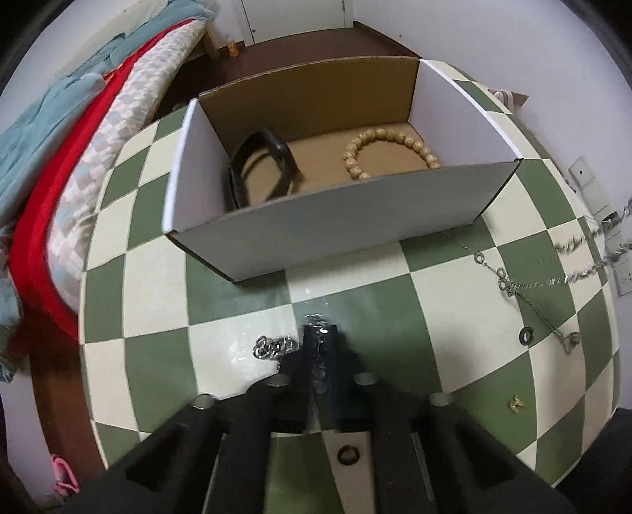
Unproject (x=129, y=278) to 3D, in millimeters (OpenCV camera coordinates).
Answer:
(-166, 9, 166)

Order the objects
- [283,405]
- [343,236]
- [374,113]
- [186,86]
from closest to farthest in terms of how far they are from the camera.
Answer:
1. [283,405]
2. [343,236]
3. [374,113]
4. [186,86]

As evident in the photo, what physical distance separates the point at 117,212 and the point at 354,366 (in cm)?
28.1

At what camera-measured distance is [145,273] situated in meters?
0.166

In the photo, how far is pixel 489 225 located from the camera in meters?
0.150

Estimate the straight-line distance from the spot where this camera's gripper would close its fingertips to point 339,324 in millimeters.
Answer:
16

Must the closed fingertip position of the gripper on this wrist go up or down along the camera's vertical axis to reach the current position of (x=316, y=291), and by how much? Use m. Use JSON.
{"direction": "up", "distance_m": 0.020}

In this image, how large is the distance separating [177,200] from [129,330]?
0.439 ft

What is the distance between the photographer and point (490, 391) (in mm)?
113

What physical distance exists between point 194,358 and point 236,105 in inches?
7.20

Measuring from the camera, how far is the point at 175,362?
0.140 metres

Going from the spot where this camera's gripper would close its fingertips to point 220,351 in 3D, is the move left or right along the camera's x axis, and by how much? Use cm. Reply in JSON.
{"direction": "left", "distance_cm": 6.2}

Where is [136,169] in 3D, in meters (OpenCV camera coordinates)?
(-0.223, -0.121, 0.217)

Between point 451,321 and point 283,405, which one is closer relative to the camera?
point 283,405

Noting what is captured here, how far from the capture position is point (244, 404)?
0.214ft

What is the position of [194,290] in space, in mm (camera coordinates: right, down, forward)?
(-87, 16, 156)

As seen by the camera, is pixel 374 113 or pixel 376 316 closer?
pixel 376 316

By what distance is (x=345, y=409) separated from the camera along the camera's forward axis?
68 mm

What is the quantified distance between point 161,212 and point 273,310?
0.473 ft

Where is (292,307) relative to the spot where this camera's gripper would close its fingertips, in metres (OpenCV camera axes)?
(-0.016, -0.011, 0.015)

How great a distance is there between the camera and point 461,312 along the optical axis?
13.3 cm

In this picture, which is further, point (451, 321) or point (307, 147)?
point (307, 147)

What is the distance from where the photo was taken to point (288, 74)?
0.131 meters

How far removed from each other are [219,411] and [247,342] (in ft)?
0.257

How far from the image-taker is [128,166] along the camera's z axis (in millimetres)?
224

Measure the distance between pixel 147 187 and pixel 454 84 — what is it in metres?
0.291

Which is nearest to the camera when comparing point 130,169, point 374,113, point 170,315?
point 170,315
